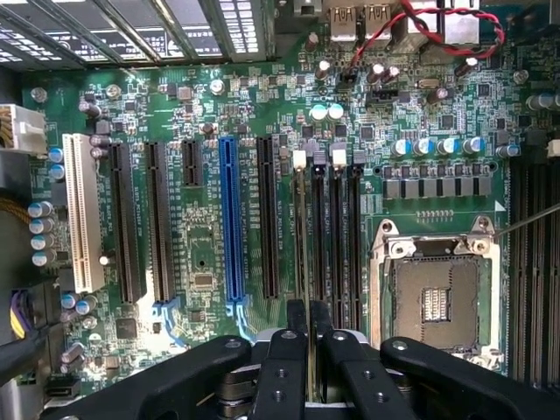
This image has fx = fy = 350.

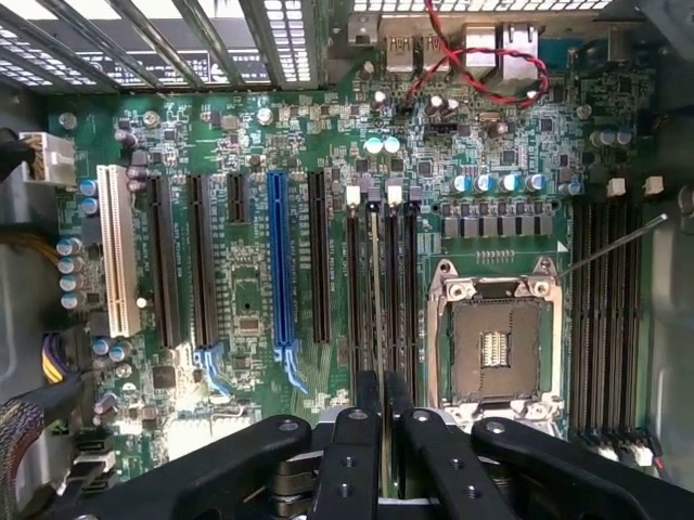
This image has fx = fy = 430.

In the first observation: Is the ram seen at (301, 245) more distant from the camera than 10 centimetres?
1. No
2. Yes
2
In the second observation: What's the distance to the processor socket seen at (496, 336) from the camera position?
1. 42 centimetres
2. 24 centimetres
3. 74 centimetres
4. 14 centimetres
2
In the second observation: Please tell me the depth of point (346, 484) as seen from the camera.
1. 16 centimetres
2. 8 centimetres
2
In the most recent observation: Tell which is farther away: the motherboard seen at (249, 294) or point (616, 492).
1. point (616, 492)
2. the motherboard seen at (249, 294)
2
